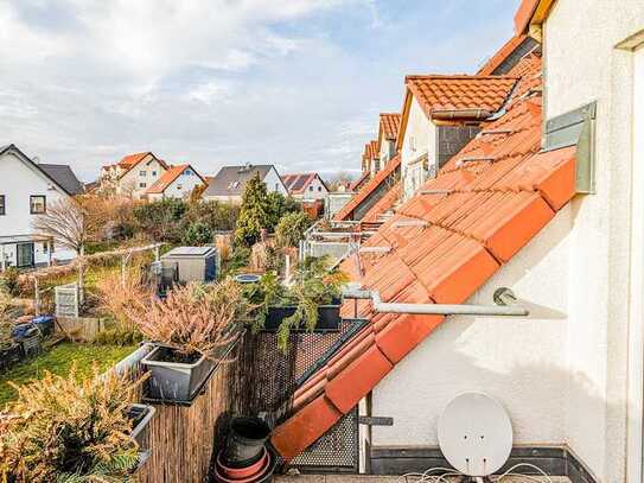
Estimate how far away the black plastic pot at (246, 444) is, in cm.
280.7
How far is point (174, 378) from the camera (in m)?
2.291
